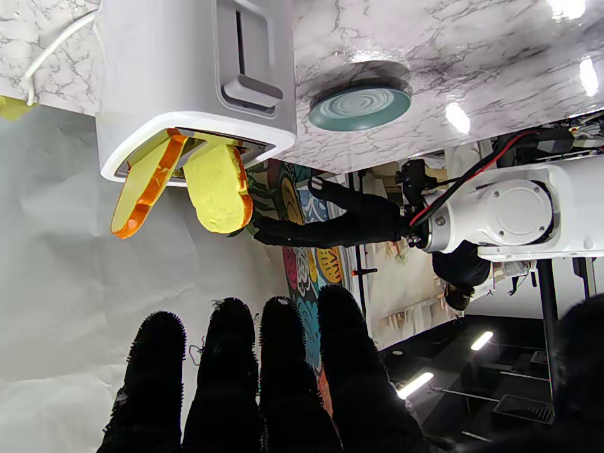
Q1. Give me the difference in range between point x=409, y=141 and point x=557, y=196, the first being farther. Report lengths in meters. Leave out the unit.
A1. 0.522

Q2. Let me know the depth of point x=256, y=106. Report lengths in meters. Leave out the unit.
A2. 0.267

Q3. Estimate the camera's range to point x=109, y=164. Report lengths in meters. Leave out the unit.
A3. 0.334

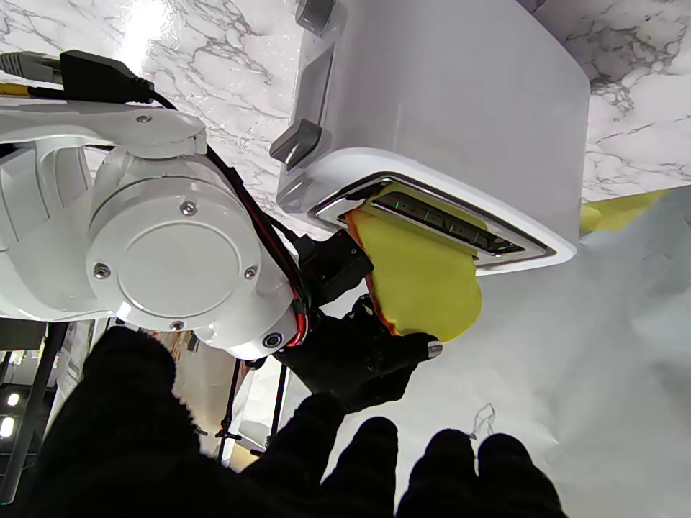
Q4. Give me the difference in range between the slice at x=422, y=277 and the toaster at x=448, y=107, the first being farther. Report lengths in meters. Leave out the unit.
A4. 0.101

Q5. Let me know the depth of point x=660, y=346. Report lengths in meters. Leave out the unit.
A5. 0.699

Q6. Estimate the camera's range to point x=465, y=378. Report lengths in meters. Leave out the unit.
A6. 0.847

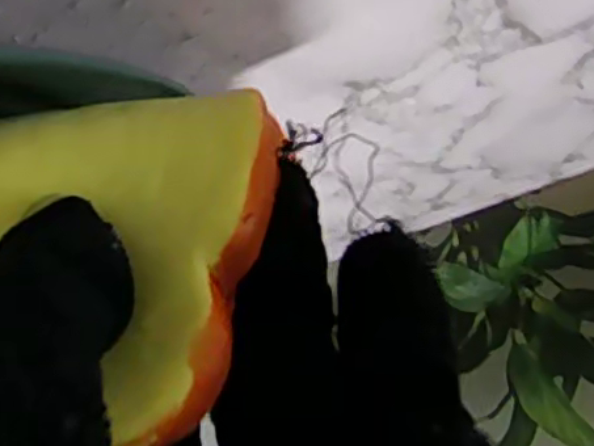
Q7. Let me know the depth of point x=531, y=362. Report lengths in meters. Leave out the unit.
A7. 0.738

Q8. Estimate the camera's range to point x=396, y=116. Report lengths in meters. Leave out the unit.
A8. 0.282

